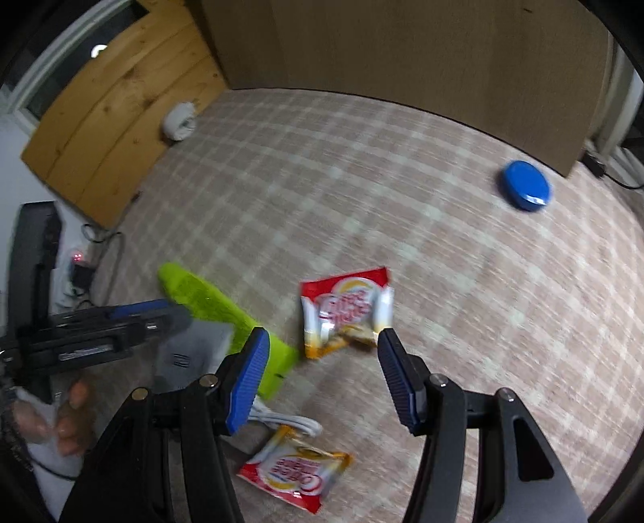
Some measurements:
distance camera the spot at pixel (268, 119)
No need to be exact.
The camera is 301 mm from the spot at pixel (268, 119).

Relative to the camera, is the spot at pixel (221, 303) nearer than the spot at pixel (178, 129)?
Yes.

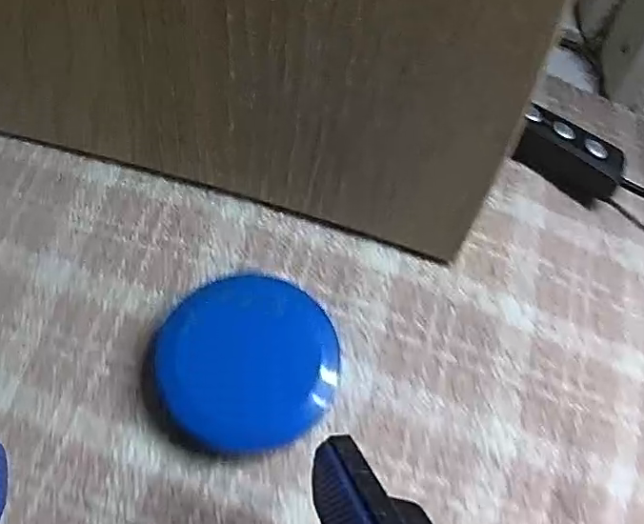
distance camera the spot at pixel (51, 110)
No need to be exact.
The camera is 185 mm from the spot at pixel (51, 110).

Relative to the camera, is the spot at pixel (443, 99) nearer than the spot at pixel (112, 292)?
Yes.

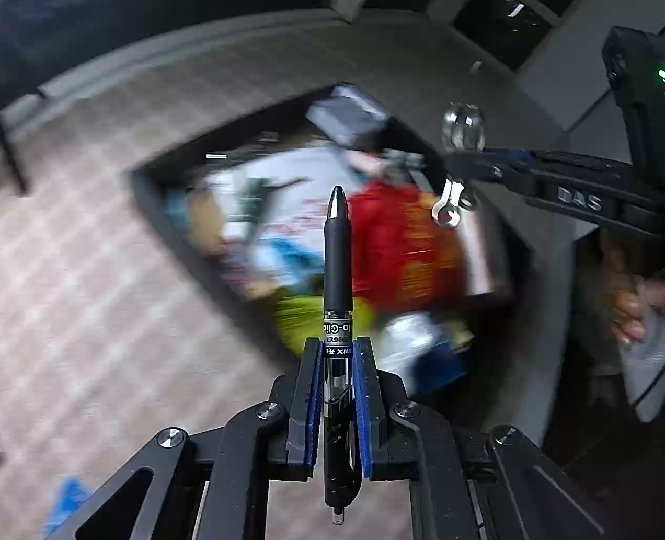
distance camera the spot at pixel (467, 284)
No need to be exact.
The camera is 258 mm from the spot at pixel (467, 284).

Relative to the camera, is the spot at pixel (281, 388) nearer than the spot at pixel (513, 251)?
Yes.

